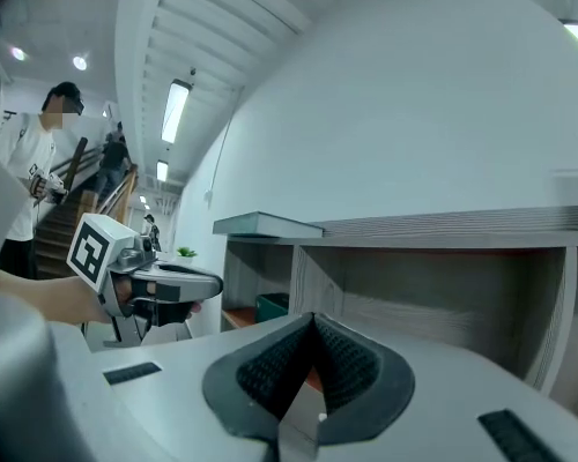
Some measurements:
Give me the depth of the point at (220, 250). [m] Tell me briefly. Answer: About 1.021 meters.
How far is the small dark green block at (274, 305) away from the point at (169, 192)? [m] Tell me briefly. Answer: approx 5.222 meters
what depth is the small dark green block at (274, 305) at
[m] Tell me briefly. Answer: Looks like 0.363 meters.
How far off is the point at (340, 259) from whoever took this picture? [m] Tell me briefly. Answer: Roughly 0.335 meters.
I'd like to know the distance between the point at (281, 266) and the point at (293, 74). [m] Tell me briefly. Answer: I'd say 0.963 meters.
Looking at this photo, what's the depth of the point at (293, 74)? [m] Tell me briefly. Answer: About 0.748 meters from the camera.
